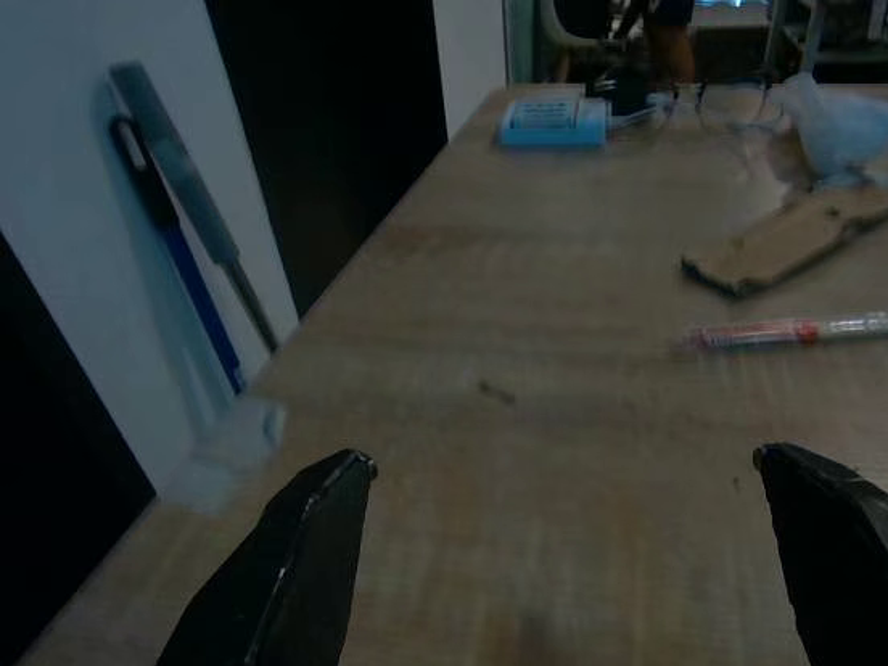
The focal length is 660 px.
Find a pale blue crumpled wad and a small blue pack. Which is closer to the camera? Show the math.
Pale blue crumpled wad: pixel (846, 126), depth ≈ 42.3 cm
Small blue pack: pixel (547, 116), depth ≈ 52.1 cm
Comparison: 42.3 < 52.1
Closer: pale blue crumpled wad
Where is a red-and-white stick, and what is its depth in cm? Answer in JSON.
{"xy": [853, 327], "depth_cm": 28.5}
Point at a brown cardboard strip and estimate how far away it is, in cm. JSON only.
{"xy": [789, 243], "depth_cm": 34.8}
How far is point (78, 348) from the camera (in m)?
0.581
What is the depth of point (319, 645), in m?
0.081
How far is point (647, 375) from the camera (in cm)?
27.3
